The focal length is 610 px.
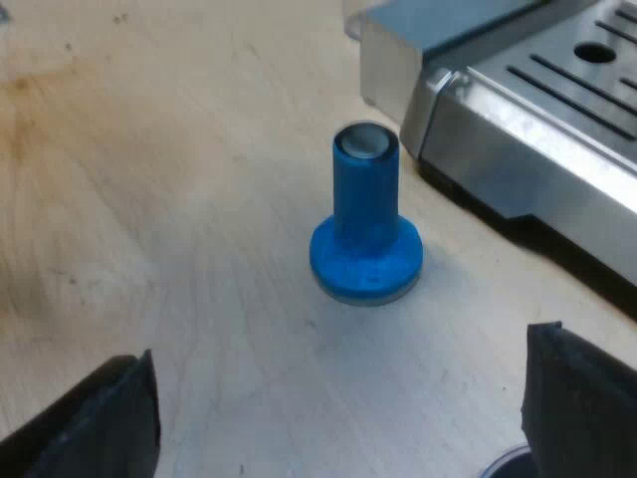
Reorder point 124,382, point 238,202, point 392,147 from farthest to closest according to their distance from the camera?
1. point 238,202
2. point 392,147
3. point 124,382

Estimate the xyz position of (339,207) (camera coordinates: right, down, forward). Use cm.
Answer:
(0.5, -1.7, 24.6)

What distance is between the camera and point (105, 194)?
31.6 centimetres

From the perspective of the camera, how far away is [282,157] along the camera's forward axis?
332 mm

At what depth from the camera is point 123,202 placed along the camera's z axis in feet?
1.02

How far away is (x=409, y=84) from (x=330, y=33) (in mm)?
122

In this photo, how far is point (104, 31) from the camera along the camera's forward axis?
1.405 feet

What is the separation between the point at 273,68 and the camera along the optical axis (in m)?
0.39

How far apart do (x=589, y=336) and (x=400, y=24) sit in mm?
182

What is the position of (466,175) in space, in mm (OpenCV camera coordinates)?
(64, -34, 282)

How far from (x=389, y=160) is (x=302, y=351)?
85 millimetres

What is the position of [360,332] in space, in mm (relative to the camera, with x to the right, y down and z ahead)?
(14, 34, 254)

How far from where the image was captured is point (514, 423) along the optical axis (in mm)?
225

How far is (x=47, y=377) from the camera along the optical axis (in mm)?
245

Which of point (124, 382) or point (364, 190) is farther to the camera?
point (364, 190)

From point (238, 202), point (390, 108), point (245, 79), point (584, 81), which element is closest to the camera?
point (584, 81)

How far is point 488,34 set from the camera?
1.023 feet

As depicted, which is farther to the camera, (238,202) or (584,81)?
(238,202)

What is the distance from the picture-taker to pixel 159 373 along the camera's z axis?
0.801 feet

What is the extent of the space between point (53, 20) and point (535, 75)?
0.34m

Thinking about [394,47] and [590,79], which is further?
[394,47]

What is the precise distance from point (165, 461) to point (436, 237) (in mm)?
153

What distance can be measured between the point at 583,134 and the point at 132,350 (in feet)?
0.67
